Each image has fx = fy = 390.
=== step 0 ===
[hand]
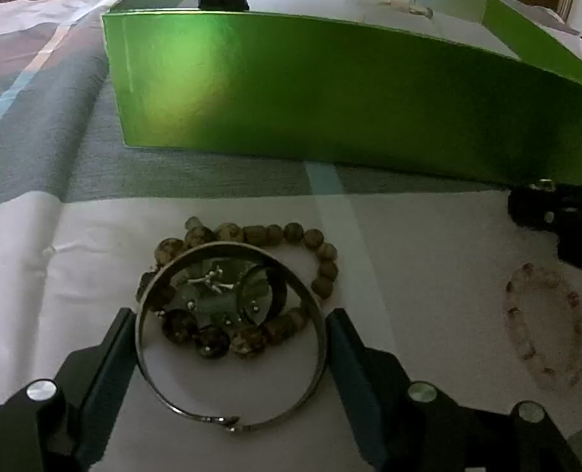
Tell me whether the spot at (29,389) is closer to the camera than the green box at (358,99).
Yes

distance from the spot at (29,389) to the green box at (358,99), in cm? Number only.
16.1

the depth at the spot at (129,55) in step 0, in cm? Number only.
14.4

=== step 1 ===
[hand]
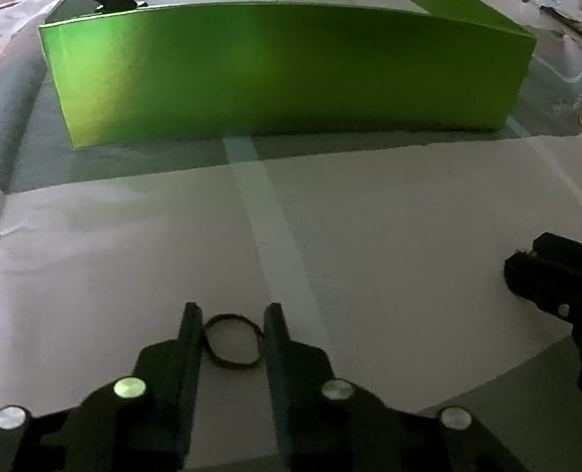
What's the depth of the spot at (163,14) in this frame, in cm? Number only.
14.0

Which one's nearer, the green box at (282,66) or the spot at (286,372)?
spot at (286,372)

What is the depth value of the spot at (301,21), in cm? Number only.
15.7

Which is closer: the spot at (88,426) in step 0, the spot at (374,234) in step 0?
spot at (88,426) in step 0

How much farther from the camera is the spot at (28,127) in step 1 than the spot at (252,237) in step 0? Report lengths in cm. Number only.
4.0

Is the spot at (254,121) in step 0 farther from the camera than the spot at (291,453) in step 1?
Yes

